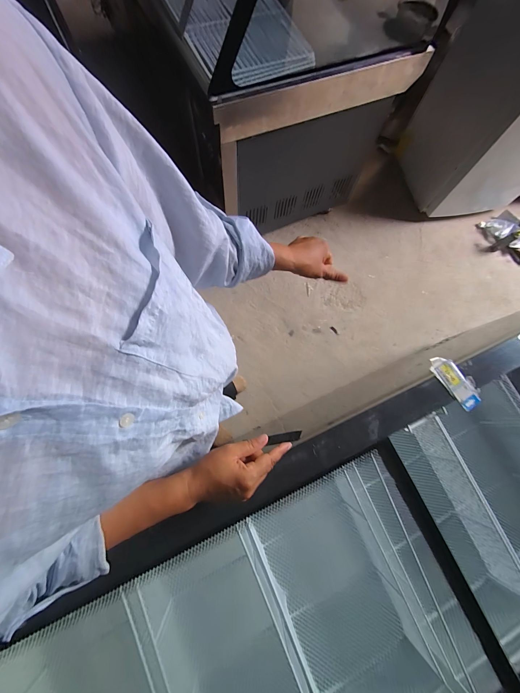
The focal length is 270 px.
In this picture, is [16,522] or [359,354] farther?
[359,354]

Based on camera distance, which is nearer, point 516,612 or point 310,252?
point 310,252

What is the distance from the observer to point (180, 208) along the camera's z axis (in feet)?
0.978

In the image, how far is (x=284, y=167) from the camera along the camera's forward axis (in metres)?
1.189

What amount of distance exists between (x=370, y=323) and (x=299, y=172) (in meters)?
0.812

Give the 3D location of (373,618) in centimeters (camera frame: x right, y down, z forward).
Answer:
(32.7, 78.2, 76.5)

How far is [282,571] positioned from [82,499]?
41.68 inches

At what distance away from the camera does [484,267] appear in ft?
5.044

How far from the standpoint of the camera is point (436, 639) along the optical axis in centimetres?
64.6

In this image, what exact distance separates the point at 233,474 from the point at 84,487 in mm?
199

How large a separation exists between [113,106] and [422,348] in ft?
4.796

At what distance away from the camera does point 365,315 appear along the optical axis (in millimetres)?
1432

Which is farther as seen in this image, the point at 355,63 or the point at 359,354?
the point at 359,354

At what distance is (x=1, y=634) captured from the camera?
0.887 feet

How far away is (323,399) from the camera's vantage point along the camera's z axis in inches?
49.76

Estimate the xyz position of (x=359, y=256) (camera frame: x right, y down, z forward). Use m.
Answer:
(0.556, -0.503, 1.491)

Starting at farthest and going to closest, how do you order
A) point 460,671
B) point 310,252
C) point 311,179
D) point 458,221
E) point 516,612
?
point 458,221 > point 311,179 > point 516,612 > point 460,671 > point 310,252

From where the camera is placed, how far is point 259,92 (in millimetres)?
814

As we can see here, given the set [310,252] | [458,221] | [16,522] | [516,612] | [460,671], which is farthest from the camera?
[458,221]

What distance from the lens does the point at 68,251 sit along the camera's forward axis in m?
0.157

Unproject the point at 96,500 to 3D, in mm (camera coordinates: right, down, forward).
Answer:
(-133, 125, 216)

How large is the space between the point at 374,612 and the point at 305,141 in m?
1.638

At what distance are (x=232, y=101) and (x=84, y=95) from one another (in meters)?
0.855
